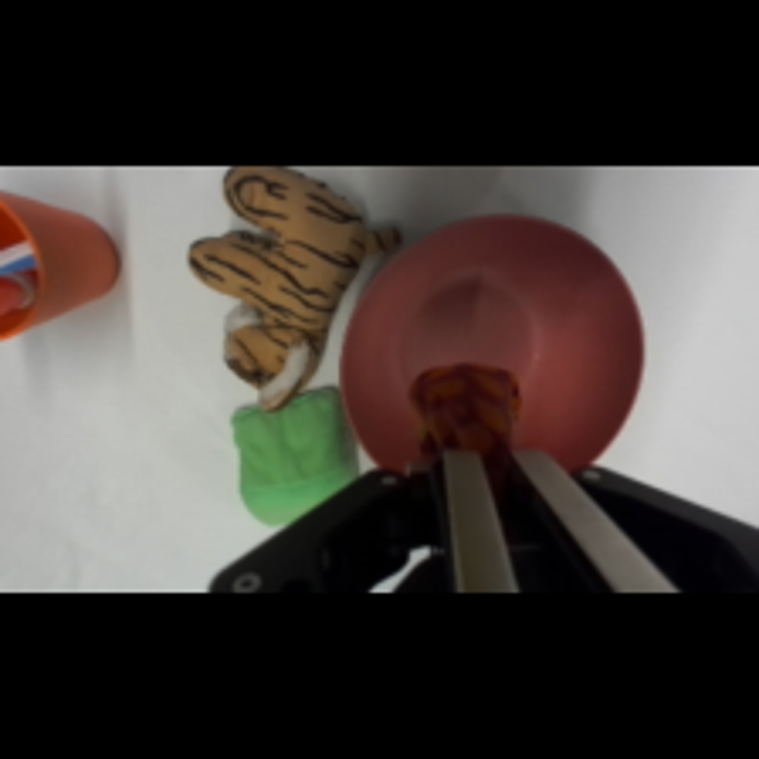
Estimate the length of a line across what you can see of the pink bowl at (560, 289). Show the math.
Real size ≈ 17.1 cm
Opposite edges: (343, 343), (642, 343)
Size in the image = 642 - 343 = 299 px
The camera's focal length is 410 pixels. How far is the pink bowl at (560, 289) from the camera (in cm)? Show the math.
Distance from the camera = focal length · real size / size in the image = 410 · 17.1 / 299 = 23.4 cm
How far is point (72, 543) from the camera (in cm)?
33.9
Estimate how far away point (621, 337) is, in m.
0.242
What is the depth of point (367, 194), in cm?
26.3
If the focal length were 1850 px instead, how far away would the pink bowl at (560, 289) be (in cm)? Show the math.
Distance from the camera = focal length · real size / size in the image = 1850 · 17.1 / 299 = 105.8 cm
